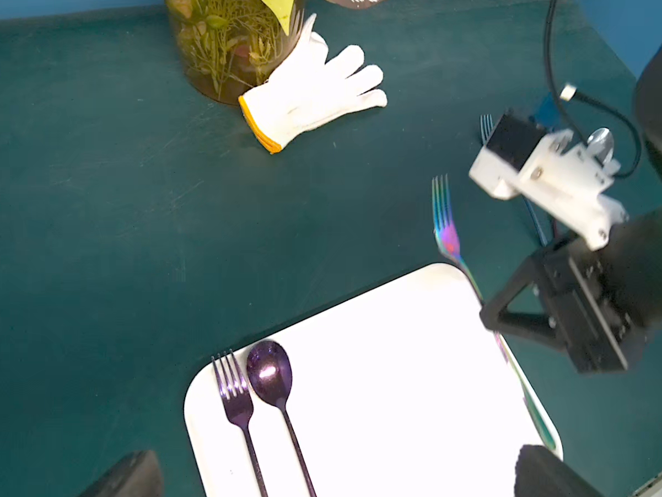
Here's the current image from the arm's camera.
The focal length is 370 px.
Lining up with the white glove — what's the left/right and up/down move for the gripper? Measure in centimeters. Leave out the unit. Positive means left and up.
[+2.9, +3.7]

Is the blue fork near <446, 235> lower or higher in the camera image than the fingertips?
higher

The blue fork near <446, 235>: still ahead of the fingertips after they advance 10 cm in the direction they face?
yes

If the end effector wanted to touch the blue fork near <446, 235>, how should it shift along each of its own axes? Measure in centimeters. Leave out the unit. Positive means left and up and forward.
[-12.3, -9.8, +31.7]

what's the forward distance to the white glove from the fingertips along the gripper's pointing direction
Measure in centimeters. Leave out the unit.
41.2

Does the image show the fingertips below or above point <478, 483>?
above

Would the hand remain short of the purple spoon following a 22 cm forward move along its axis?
no

